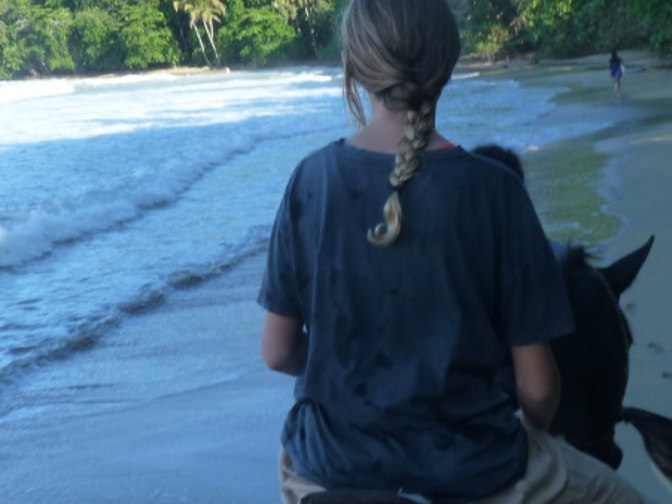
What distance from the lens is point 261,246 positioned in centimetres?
1041

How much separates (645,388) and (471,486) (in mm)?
3530

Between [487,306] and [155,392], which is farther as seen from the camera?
[155,392]

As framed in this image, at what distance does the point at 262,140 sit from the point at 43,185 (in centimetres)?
721

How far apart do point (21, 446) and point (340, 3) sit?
12.6 ft

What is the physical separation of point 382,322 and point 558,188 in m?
10.6

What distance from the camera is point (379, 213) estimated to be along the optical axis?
1774 millimetres

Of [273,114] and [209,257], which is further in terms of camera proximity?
[273,114]

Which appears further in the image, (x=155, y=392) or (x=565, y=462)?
(x=155, y=392)

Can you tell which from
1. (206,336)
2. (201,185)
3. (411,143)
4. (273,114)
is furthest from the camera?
(273,114)

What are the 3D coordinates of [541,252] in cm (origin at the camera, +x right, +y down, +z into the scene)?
(35, 0, 181)

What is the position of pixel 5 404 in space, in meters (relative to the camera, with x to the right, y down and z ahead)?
(-1.94, 0.90, 6.00)

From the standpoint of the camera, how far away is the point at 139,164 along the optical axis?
18.6 metres

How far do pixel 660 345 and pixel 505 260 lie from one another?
4.19 metres

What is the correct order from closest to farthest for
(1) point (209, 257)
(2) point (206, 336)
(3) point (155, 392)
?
(3) point (155, 392) < (2) point (206, 336) < (1) point (209, 257)

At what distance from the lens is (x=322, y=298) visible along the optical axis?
185 cm

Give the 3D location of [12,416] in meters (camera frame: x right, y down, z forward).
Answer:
(-1.83, 0.93, 5.78)

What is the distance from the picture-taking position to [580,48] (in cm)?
4714

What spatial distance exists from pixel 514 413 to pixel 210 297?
6.66 meters

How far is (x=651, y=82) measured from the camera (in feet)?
95.5

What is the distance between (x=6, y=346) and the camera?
23.5 ft

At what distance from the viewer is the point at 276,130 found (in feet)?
79.6

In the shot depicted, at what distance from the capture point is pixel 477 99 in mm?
28828
